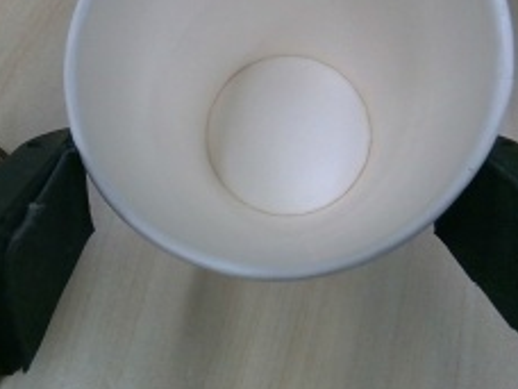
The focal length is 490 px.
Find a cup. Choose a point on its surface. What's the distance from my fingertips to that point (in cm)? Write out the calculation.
Where the fingertips would meet: at (258, 158), depth ~ 11.4 cm
Cup: at (291, 51), depth ~ 15.5 cm
Forward = object depth - fingertip depth = 15.5 - 11.4 = 4.1 cm
Right of the fingertips ~ 1.4 cm
Down from the fingertips ~ -3.1 cm
Distance = sqrt(forward**2 + right**2 + down**2) = sqrt(4.1**2 + 1.4**2 + (-3.1)**2) = 5.3 cm
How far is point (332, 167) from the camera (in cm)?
14.9
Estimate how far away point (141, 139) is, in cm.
10.5
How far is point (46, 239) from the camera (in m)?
0.077
